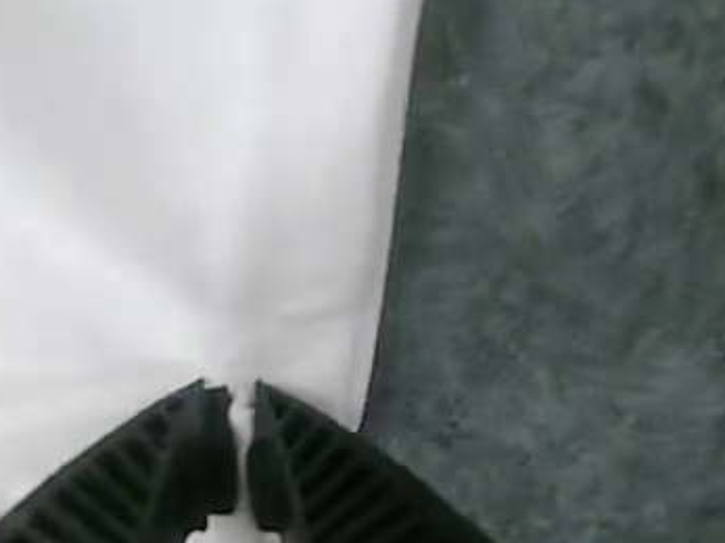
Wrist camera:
**Question:** How far is it from pixel (458, 456) over to pixel (130, 174) in inches? Round it.
**Answer:** 2

**Question:** Can you tell how far pixel (458, 456) is from the camera in inches? Round it.
**Answer:** 5

**Question:** What is the depth value of pixel (136, 170) in inches? Round it.
**Answer:** 5

